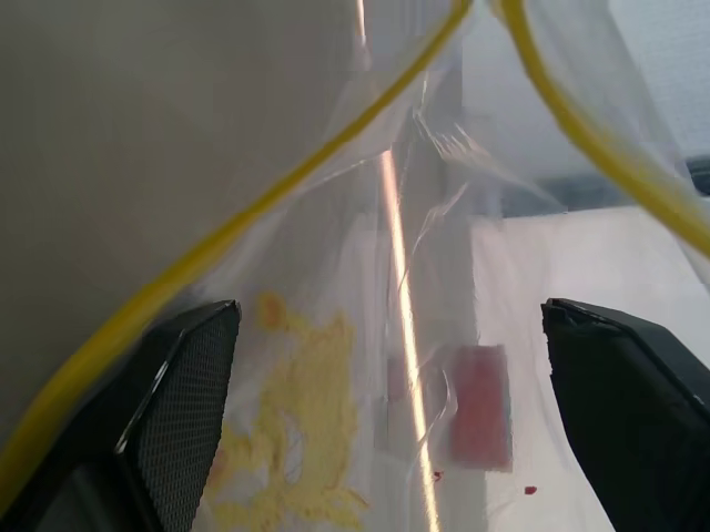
**Question:** When you look at this photo, can you tell me which of the two, the surface at (287, 298) or the surface at (209, 336), is positioned farther away from the camera that took it?
[1] the surface at (209, 336)
[2] the surface at (287, 298)
**Answer:** [2] the surface at (287, 298)

**Question:** When you look at this photo, can you tell me which of the two, the surface at (675, 459) or the surface at (575, 408), is positioned farther away from the camera that took it?
[1] the surface at (675, 459)
[2] the surface at (575, 408)
**Answer:** [2] the surface at (575, 408)

**Question:** I'd like to know the distance between the surface at (575, 408) and the surface at (599, 319).
[1] 1.8 cm
[2] 3.1 cm
**Answer:** [1] 1.8 cm

